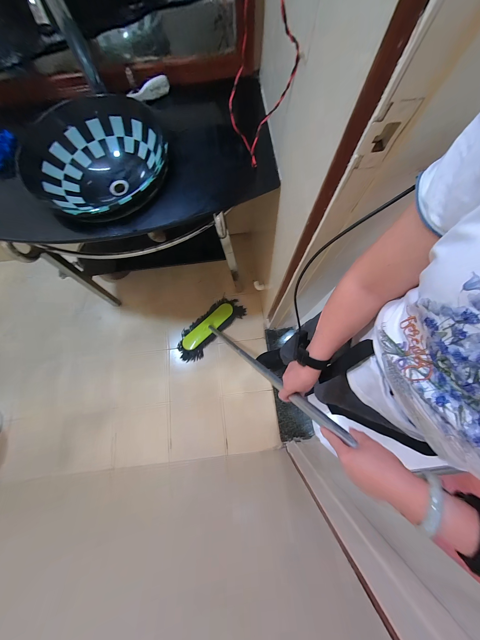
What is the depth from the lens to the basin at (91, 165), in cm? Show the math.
Edges: (15, 158), (168, 158)
Actual size across the view: about 44.6 cm
Apparent size = 168 - 15 = 153 px
Focal length: about 210 px
Depth = focal length * actual size / apparent size = 210 * 44.6 / 153 = 61.2 cm
